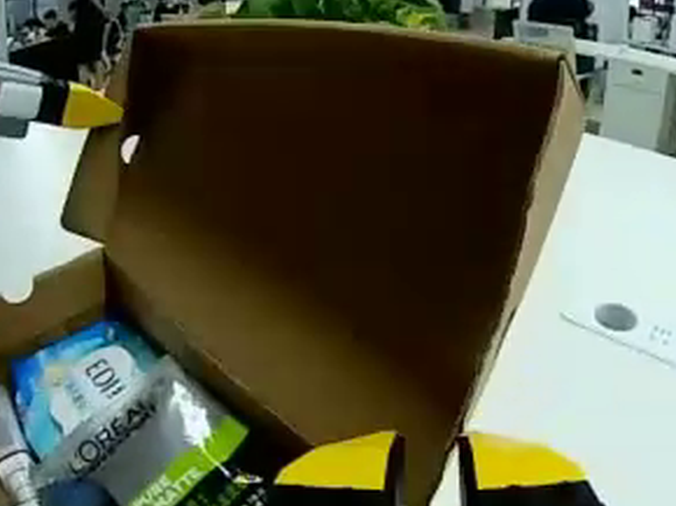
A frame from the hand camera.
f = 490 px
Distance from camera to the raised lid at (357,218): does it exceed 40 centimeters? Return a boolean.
False
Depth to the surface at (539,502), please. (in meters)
Around 0.074 meters
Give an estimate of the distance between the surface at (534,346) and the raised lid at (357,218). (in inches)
Around 9.4 inches
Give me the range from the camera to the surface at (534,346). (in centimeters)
Around 36.0 centimeters
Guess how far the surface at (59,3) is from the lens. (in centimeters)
Around 489.3 centimeters
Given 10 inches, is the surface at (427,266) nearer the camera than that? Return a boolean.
True
